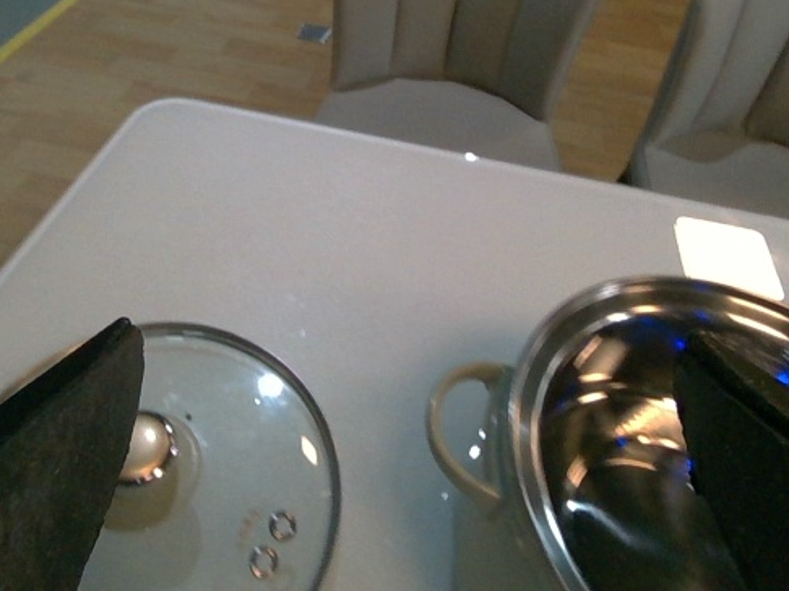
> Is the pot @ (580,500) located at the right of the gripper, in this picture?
Yes
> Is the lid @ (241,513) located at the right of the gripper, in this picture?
No
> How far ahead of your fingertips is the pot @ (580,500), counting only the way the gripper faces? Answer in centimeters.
15.9
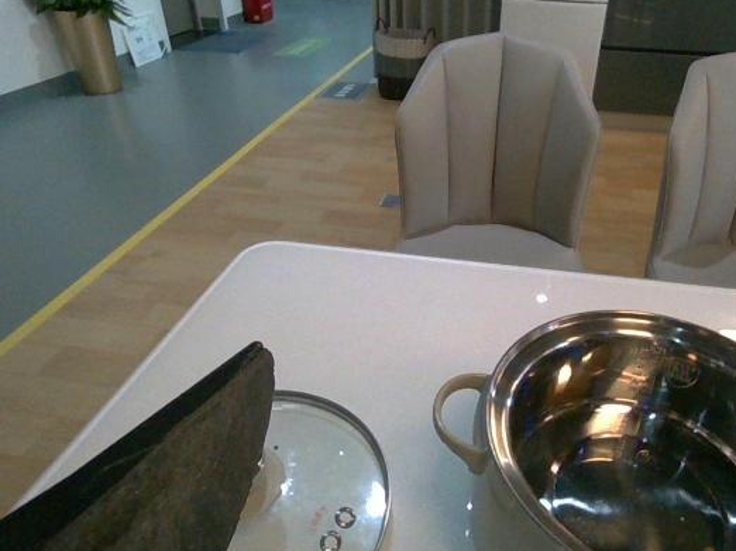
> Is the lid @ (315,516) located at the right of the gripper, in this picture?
No
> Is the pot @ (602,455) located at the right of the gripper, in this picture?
Yes
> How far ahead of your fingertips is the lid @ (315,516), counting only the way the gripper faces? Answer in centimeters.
19.3
